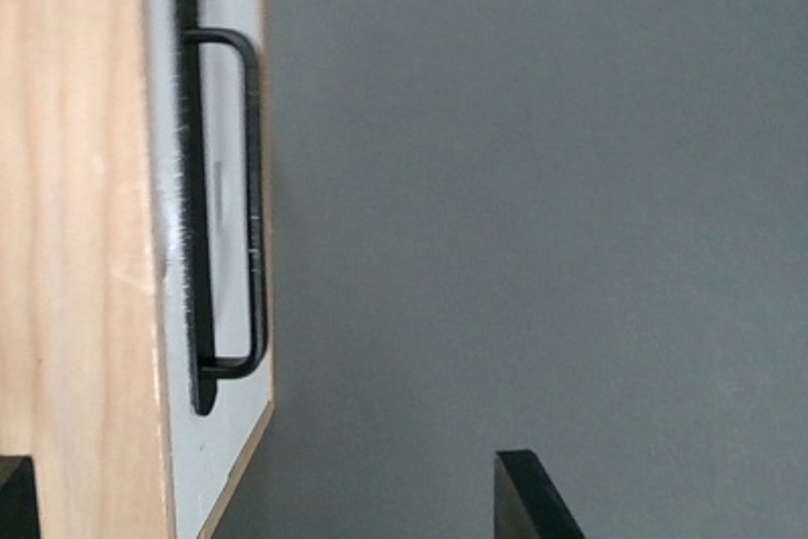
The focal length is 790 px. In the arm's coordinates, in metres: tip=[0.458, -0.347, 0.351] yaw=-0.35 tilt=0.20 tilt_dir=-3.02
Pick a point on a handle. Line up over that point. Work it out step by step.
Handle: pixel (256, 209)
Spot straight below the gripper: (399, 203)
Error right in the image ≈ -0.055 m
Error up in the image ≈ 0.025 m
Image right, in the arm's axes = (cos(yaw), sin(yaw)) = (cos(-0.35), sin(-0.35)) = (0.939, -0.343)
Image up, in the arm's axes = (-sin(yaw), cos(yaw)) = (0.343, 0.939)
Move = error right * image right + error up * image up = -0.055 * (0.939, -0.343) + 0.025 * (0.343, 0.939) = (-0.043, 0.042) m
New position = tip + move = (0.458, -0.347) + (-0.043, 0.042) = (0.415, -0.305) m
Distance to move = sqrt((-0.043)^2 + 0.042^2) = 0.060 m
Lined up to begin with (within 0.02 m)? 0.060 >= 0.02, so no
